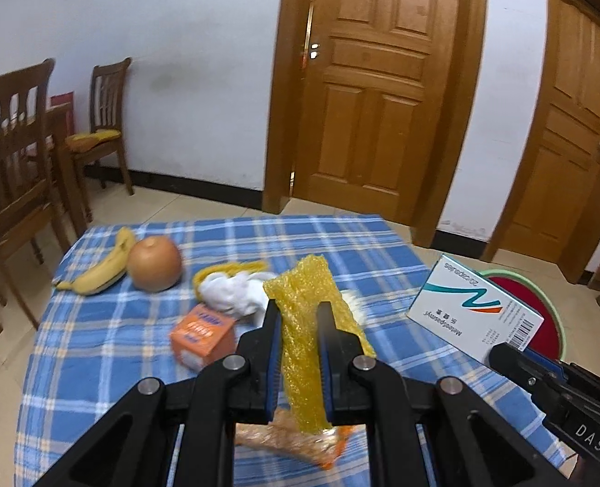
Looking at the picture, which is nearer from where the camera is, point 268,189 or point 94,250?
point 94,250

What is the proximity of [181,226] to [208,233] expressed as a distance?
50 millimetres

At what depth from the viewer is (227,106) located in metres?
1.33

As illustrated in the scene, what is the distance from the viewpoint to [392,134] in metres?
1.41

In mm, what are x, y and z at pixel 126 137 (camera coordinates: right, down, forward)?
(-1179, -710, 1549)

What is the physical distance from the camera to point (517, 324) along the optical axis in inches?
5.20

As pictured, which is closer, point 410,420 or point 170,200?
point 410,420

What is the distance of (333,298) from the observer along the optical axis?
126 millimetres

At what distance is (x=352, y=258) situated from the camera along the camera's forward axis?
42.3 cm

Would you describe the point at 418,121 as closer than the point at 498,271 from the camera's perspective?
No

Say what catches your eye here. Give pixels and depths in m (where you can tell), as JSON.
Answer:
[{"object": "blue plaid table", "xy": [100, 369], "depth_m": 0.211}, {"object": "round orange fruit", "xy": [155, 263], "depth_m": 0.288}, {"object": "clear wrapper", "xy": [293, 442]}, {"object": "yellow foam net", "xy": [307, 295]}, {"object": "small orange box", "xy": [203, 337], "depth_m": 0.225}, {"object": "banana", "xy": [98, 272], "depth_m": 0.284}]

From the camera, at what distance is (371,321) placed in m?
0.32

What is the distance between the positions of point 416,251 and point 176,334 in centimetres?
143.3

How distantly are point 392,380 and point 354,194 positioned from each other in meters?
1.65

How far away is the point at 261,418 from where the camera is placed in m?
0.06

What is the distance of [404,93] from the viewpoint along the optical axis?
1.27 meters

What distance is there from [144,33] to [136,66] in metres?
0.22

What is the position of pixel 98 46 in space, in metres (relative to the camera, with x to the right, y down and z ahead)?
(-1.385, -1.323, 1.184)
